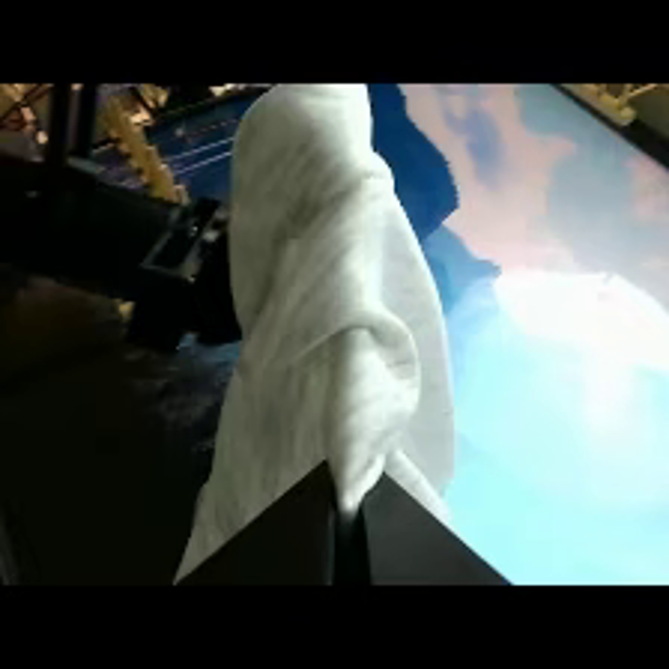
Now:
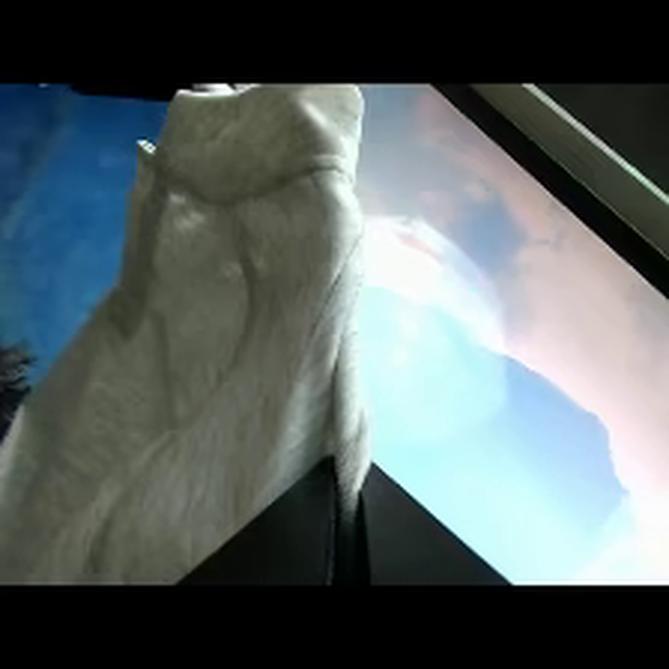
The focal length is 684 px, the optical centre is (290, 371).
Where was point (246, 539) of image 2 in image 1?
on the gripper
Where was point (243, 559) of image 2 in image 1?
on the gripper
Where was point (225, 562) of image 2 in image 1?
on the gripper
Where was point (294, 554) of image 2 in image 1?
on the gripper
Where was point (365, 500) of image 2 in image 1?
on the gripper
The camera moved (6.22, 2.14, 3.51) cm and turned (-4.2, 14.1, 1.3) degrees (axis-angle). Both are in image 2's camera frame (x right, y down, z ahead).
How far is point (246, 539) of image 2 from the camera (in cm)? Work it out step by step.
In image 1: it moves with the camera, so can't triangulate
Depth ≈ 11.9 cm
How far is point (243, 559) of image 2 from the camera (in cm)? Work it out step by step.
In image 1: it moves with the camera, so can't triangulate
Depth ≈ 11.1 cm
